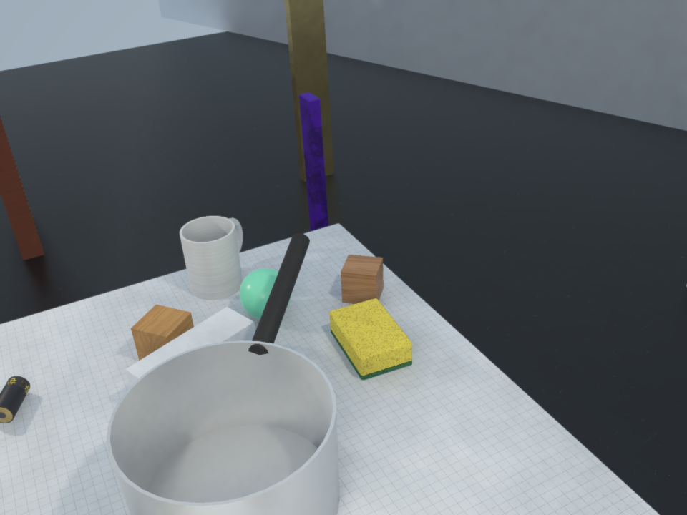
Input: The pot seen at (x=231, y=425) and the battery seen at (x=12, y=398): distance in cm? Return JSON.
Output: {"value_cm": 25.1}
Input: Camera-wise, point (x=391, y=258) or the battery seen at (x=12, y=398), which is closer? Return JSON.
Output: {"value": "battery seen at (x=12, y=398)"}
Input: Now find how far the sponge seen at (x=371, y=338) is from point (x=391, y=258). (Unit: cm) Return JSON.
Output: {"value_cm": 163.2}
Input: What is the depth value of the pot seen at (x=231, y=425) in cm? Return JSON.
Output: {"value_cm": 76.3}
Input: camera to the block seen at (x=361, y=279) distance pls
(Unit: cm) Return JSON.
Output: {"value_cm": 92.5}
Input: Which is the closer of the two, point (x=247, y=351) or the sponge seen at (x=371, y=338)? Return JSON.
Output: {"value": "point (x=247, y=351)"}
